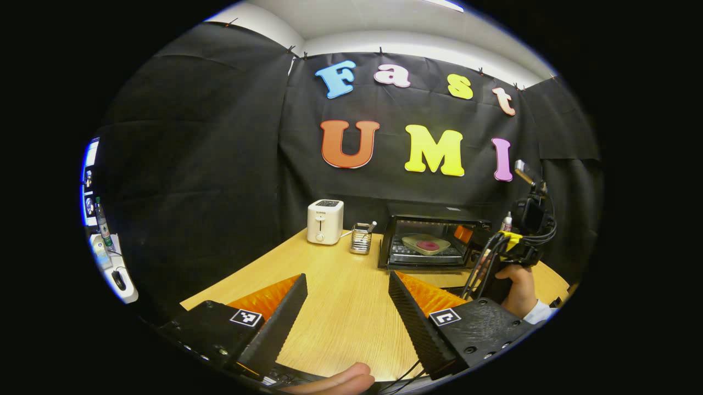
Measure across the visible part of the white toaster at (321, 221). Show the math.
Real size: about 12.6 cm
Opposite edges: (307, 221), (342, 222)
Size in pixels = sqrt((342 - 307)^2 + (222 - 221)^2) = 35 px
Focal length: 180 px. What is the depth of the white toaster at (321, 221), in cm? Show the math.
Depth = focal length * real size / size in pixels = 180 * 12.6 / 35 = 64.8 cm
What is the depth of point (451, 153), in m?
0.78
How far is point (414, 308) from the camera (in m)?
0.08
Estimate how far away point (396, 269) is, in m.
0.46
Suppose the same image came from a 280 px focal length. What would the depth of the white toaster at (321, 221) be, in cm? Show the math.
Depth = focal length * real size / size in pixels = 280 * 12.6 / 35 = 100.8 cm
